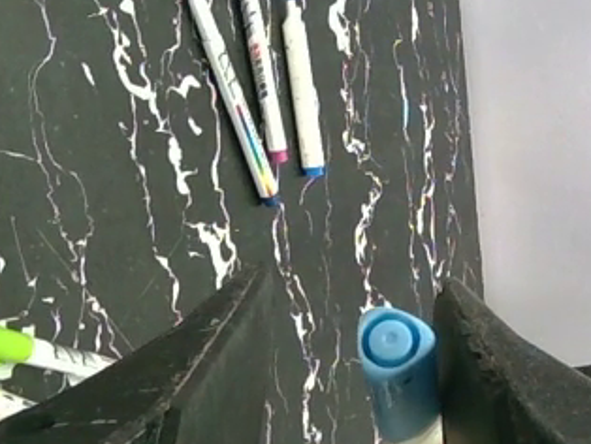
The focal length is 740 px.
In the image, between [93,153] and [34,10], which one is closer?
[34,10]

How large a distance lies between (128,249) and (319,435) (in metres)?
0.212

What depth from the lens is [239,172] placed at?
0.401m

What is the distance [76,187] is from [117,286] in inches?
1.93

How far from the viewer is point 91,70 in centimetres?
31.3

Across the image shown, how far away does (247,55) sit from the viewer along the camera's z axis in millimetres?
402

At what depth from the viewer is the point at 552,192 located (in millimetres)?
724

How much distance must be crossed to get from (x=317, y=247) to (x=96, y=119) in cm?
19.2

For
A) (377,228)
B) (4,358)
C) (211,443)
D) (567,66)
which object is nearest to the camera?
(211,443)

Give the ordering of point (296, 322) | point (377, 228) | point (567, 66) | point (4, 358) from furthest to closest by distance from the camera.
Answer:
point (567, 66) → point (377, 228) → point (296, 322) → point (4, 358)

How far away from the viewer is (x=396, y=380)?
126 millimetres

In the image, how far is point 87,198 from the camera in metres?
0.313

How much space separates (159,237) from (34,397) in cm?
8.9

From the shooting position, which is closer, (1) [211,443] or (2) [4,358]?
(1) [211,443]

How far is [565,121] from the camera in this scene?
0.697 meters

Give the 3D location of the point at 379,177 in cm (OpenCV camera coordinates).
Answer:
(6.2, -3.3, 54.2)

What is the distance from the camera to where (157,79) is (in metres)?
0.344

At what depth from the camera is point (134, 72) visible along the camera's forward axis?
1.091 ft

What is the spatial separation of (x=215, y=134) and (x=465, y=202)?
38.4 cm

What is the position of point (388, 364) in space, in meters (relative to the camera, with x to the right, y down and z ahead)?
(0.016, 0.024, 0.124)

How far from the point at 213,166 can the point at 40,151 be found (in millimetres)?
105

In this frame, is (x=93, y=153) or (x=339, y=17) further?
(x=339, y=17)

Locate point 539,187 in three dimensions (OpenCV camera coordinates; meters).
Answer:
(0.247, -0.035, 0.729)
